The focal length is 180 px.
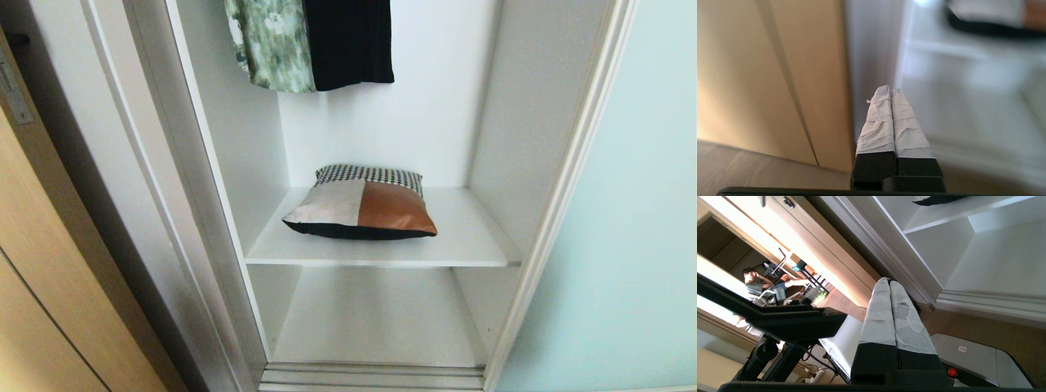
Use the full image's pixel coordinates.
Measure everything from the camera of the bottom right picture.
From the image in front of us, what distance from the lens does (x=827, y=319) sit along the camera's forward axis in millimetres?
305

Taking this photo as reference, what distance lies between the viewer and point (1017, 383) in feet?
1.47

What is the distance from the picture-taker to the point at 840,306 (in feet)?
7.69
